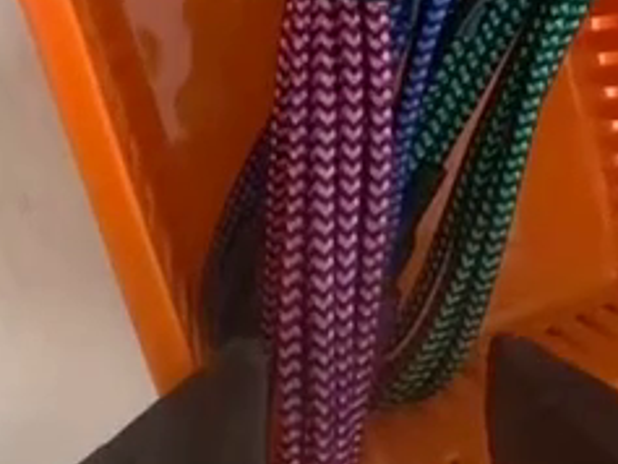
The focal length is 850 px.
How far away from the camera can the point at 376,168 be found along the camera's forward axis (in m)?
0.116

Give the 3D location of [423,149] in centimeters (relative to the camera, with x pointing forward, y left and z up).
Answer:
(13.1, -1.8, 1.3)

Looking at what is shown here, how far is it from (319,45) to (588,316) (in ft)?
0.335

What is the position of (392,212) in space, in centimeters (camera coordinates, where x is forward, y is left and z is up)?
(12.4, -1.2, 0.3)

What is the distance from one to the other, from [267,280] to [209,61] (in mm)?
57

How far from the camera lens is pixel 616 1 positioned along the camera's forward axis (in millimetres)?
167

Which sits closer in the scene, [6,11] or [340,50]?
[340,50]

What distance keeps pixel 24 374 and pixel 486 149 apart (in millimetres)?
104

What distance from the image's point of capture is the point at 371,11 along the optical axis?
109 millimetres

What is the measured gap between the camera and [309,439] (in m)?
0.126

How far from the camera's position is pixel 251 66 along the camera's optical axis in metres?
0.165

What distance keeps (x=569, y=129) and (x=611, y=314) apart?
1.59 inches

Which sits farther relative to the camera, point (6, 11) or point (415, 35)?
point (6, 11)

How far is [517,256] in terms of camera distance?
184mm

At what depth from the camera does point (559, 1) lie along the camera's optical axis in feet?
0.426

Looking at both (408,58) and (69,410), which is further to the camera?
(69,410)

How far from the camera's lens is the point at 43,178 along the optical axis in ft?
0.554

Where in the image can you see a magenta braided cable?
[335, 144]
